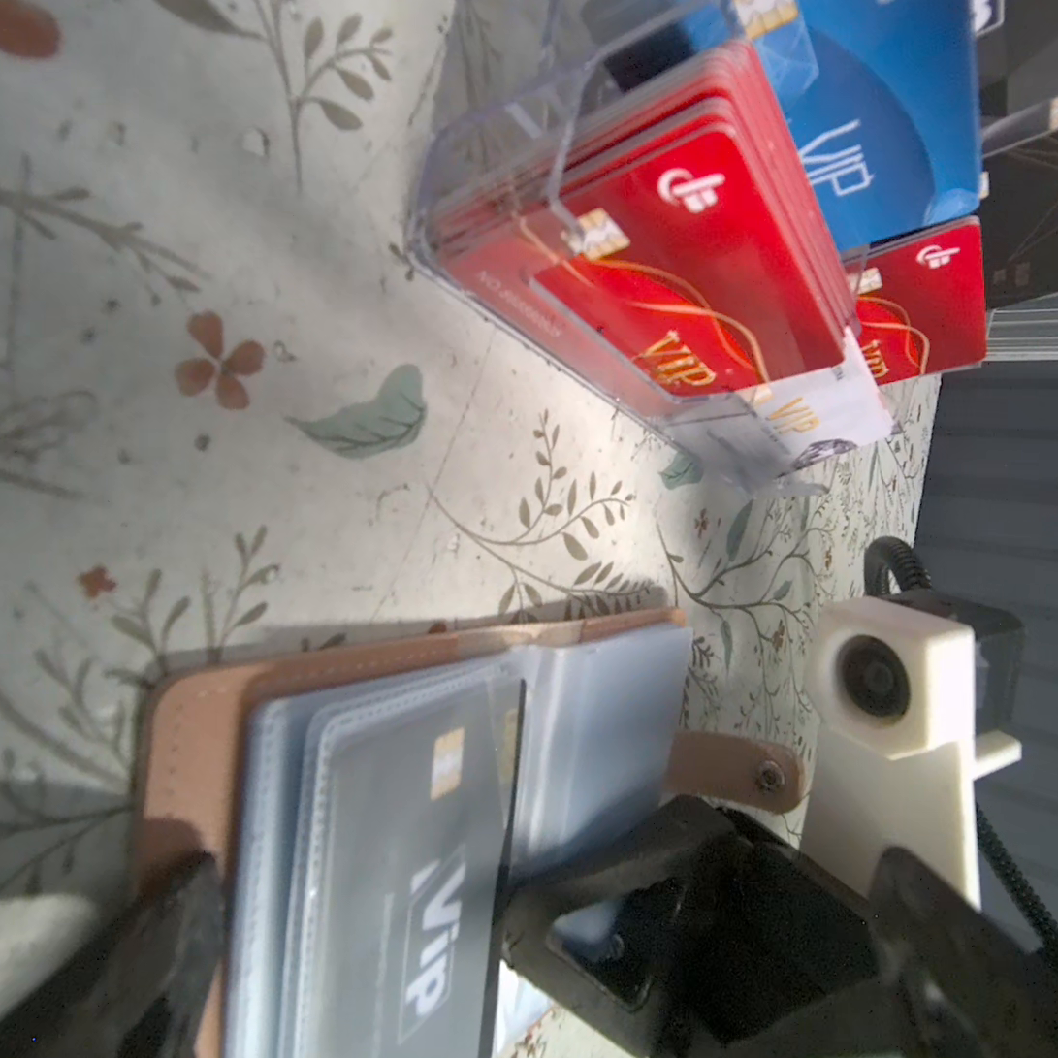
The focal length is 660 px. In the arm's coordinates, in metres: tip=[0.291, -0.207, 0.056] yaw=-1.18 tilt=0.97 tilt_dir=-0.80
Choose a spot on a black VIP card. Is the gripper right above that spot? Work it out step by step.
Black VIP card: at (417, 840)
Where the gripper would land: (374, 807)
Gap right in the image ≈ 0.010 m
Gap up in the image ≈ -0.012 m
Image right, in the arm's axes = (cos(yaw), sin(yaw)) = (cos(-1.18), sin(-1.18)) = (0.381, -0.925)
Image up, in the arm's axes = (-sin(yaw), cos(yaw)) = (0.925, 0.381)
Move = gap right * image right + gap up * image up = 0.010 * (0.381, -0.925) + (-0.012) * (0.925, 0.381) = (-0.007, -0.014) m
New position = tip + move = (0.291, -0.207) + (-0.007, -0.014) = (0.284, -0.221) m
Distance to move = sqrt((-0.007)^2 + (-0.014)^2) = 0.016 m
Lined up (within 0.02 m)? 0.016 < 0.02, so yes
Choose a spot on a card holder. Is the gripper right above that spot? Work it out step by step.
Card holder: at (191, 738)
Where the gripper would land: (374, 807)
Gap right in the image ≈ -0.026 m
Gap up in the image ≈ 0.021 m
Image right, in the arm's axes = (cos(yaw), sin(yaw)) = (cos(-1.18), sin(-1.18)) = (0.381, -0.925)
Image up, in the arm's axes = (-sin(yaw), cos(yaw)) = (0.925, 0.381)
Move = gap right * image right + gap up * image up = -0.026 * (0.381, -0.925) + 0.021 * (0.925, 0.381) = (0.010, 0.032) m
New position = tip + move = (0.291, -0.207) + (0.010, 0.032) = (0.301, -0.175) m
Distance to move = sqrt(0.010^2 + 0.032^2) = 0.034 m
Lined up (within 0.02 m)? 0.034 >= 0.02, so no
